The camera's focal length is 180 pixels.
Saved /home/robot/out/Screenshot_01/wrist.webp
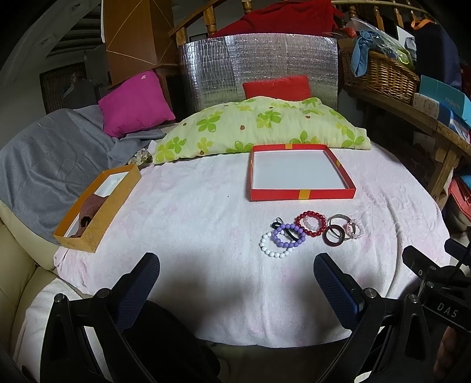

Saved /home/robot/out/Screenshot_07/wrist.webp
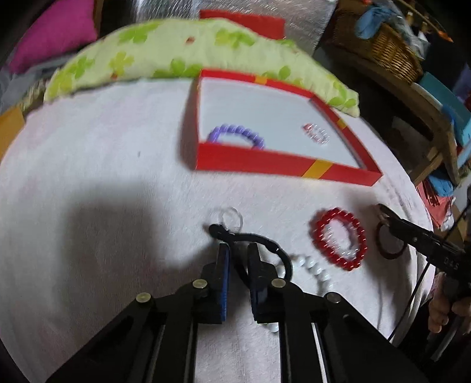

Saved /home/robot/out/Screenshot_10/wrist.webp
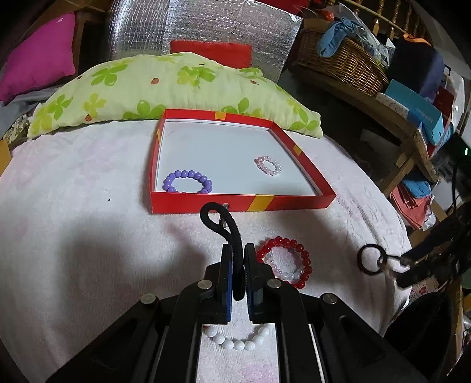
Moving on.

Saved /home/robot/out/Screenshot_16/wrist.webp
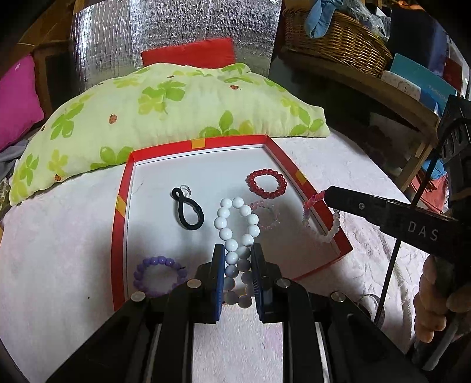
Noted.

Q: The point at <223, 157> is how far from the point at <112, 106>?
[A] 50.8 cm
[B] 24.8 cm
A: B
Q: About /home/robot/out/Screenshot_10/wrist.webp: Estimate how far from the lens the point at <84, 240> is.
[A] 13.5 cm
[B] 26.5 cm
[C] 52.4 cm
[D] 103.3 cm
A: A
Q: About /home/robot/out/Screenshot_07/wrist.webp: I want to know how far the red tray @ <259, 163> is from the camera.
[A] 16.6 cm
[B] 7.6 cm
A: A
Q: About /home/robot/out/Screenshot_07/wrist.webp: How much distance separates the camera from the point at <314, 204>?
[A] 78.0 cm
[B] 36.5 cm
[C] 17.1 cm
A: C
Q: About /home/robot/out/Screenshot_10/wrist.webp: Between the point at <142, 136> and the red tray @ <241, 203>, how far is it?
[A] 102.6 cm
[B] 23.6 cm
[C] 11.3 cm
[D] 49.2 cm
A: B
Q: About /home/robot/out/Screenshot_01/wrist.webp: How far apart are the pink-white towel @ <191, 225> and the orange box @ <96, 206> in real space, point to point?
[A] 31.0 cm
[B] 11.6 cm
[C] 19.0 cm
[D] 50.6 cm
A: A
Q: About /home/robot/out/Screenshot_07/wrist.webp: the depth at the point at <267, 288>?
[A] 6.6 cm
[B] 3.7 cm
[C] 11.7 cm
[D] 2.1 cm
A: A
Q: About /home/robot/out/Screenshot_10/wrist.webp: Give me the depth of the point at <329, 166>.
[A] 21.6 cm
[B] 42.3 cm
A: B
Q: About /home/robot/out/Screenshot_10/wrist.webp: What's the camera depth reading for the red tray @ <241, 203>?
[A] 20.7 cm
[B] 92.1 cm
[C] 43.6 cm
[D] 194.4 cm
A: A
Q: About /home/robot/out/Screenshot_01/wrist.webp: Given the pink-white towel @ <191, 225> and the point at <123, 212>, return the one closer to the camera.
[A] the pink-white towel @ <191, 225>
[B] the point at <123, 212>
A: A
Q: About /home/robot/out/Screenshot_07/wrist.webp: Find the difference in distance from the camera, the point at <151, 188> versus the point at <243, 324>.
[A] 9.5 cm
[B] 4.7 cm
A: B
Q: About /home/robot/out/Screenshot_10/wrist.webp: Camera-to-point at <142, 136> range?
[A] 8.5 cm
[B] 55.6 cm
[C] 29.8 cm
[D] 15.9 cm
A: C
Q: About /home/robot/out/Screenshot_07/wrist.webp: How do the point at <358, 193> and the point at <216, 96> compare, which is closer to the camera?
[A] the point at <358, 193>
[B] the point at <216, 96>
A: A
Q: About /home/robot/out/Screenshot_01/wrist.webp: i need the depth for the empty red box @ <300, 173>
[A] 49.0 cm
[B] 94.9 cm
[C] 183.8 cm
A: A
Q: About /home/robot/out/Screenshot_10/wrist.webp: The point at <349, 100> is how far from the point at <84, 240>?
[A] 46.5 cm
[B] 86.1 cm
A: B
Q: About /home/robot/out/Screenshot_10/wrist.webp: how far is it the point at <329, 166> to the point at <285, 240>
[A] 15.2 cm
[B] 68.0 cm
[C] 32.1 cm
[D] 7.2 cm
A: C
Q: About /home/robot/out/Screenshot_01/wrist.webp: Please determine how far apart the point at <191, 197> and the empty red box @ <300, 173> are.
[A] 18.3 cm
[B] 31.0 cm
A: B
